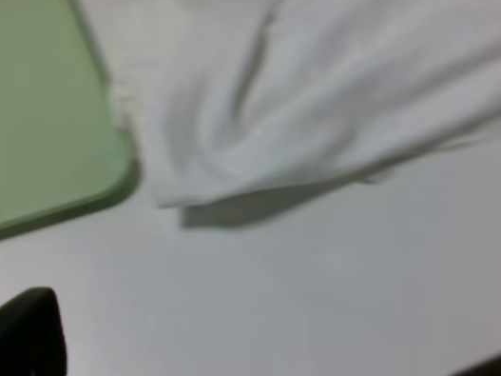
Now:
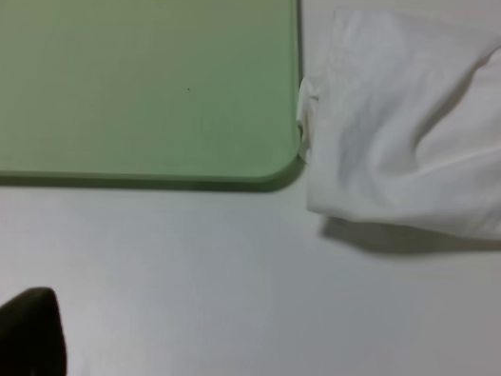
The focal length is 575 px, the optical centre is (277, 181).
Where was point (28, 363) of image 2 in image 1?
on the gripper
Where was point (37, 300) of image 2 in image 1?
on the gripper
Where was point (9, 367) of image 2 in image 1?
on the gripper
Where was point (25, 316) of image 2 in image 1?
on the gripper
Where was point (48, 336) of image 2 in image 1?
on the gripper
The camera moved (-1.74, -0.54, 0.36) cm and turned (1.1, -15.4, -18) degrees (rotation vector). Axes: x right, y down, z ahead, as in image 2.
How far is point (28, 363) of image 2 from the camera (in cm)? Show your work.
Same point in image 1: it moves with the camera, so can't triangulate
Estimated depth ≈ 10.9 cm
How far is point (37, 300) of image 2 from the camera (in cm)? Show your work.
Same point in image 1: it moves with the camera, so can't triangulate
Estimated depth ≈ 11.5 cm
